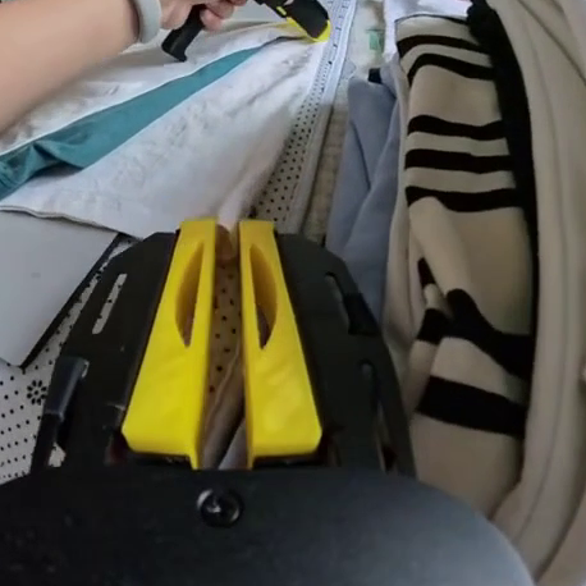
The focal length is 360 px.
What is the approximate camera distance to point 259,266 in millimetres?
102

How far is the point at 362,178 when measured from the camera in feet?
0.610

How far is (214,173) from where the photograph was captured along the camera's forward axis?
0.622 ft

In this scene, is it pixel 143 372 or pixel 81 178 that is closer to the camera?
pixel 143 372

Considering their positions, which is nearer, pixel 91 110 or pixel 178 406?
pixel 178 406

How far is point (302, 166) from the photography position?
0.219m

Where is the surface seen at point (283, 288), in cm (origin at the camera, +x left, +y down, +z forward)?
(0.2, -0.1, 9.2)

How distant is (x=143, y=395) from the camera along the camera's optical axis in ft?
0.218

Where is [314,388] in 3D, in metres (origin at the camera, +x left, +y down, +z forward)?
(-0.005, 0.019, 0.073)

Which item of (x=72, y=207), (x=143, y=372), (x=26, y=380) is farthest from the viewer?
(x=72, y=207)

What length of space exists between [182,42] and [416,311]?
0.287 metres

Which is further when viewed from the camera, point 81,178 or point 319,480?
point 81,178

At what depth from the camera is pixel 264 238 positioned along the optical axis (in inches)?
4.24

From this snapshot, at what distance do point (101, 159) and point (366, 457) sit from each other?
0.709 feet

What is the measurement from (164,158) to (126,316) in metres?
0.150

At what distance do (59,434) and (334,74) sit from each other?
1.096 ft

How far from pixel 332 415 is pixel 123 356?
0.146ft

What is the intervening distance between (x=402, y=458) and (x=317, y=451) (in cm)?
1.6

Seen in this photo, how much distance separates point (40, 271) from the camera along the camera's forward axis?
0.482 ft

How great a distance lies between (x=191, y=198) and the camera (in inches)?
6.99

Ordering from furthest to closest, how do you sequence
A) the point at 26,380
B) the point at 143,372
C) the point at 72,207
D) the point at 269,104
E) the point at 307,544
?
the point at 269,104, the point at 72,207, the point at 26,380, the point at 143,372, the point at 307,544

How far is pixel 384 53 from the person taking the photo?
0.327 m

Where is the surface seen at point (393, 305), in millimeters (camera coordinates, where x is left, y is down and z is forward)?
(-33, 4, 118)
